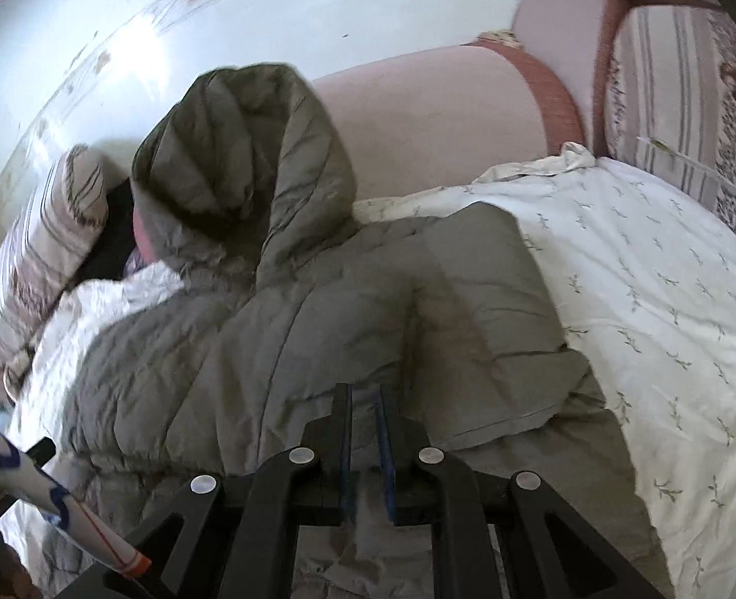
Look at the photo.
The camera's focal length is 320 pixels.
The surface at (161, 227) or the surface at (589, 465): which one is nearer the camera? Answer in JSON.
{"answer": "surface at (589, 465)"}
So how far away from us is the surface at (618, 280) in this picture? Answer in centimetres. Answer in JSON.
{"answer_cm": 22.5}
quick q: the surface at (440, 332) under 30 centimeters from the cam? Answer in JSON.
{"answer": true}
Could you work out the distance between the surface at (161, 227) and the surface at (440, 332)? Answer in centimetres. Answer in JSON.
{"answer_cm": 35.3}
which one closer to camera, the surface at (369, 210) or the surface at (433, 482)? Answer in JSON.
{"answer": "surface at (433, 482)"}
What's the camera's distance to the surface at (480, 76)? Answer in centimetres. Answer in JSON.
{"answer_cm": 38.1}
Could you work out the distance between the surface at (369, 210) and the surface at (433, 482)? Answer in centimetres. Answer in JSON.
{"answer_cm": 39.7}
